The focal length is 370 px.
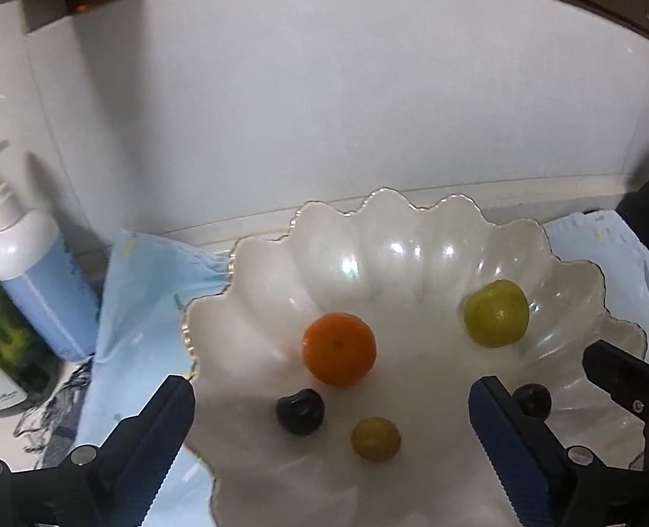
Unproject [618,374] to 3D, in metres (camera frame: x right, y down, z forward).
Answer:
(0.111, 0.041, 0.102)

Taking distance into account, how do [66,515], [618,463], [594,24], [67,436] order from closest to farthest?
[66,515] < [618,463] < [67,436] < [594,24]

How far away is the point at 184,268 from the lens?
0.276 metres

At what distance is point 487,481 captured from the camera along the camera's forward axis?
0.575 feet

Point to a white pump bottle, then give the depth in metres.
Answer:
(30, 267), 0.184 metres

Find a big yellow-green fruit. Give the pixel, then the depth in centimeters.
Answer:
(496, 313), 22.4 centimeters

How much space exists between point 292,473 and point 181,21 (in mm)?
276

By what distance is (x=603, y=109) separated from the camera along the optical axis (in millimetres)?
288

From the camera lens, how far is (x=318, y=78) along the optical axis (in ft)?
0.753

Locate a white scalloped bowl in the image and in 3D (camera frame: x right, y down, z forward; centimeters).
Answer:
(396,198), at (5.8, -5.3, 29.1)

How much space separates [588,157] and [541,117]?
10.7cm

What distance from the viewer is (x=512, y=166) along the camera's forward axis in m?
0.318

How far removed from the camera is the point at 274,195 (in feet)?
0.935

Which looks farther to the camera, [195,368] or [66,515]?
[195,368]

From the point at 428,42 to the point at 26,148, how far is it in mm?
302

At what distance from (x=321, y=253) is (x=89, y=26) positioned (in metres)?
0.235

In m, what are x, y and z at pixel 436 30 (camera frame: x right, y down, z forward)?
(0.079, -0.168, 0.219)

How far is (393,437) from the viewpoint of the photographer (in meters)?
0.187

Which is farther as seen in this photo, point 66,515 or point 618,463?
point 618,463

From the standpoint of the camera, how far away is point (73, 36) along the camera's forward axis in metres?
0.161

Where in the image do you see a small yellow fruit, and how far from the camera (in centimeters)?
(375,439), 18.4 centimeters

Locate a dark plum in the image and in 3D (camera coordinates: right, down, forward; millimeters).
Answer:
(300, 411), at (-14, 84, 199)
